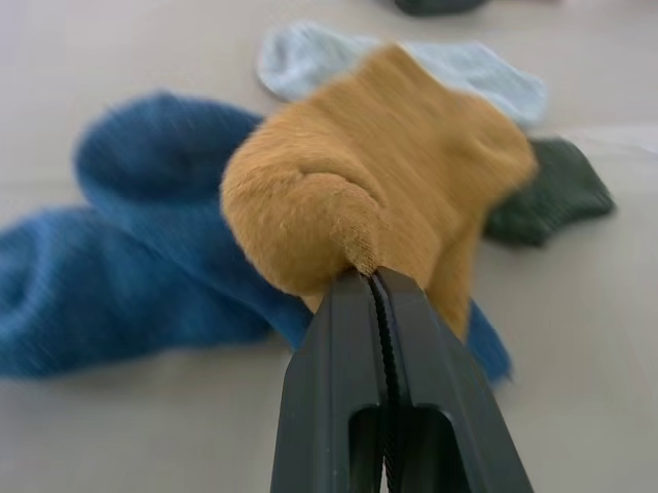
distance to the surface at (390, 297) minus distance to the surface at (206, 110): -0.072 metres
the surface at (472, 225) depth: 0.167 metres
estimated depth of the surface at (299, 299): 0.140 metres
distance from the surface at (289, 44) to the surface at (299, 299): 0.217 metres
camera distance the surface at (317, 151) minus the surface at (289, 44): -0.176 metres
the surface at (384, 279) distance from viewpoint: 0.085 metres
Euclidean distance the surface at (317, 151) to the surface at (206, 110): 0.063 metres
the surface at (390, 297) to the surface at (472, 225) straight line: 0.103 metres
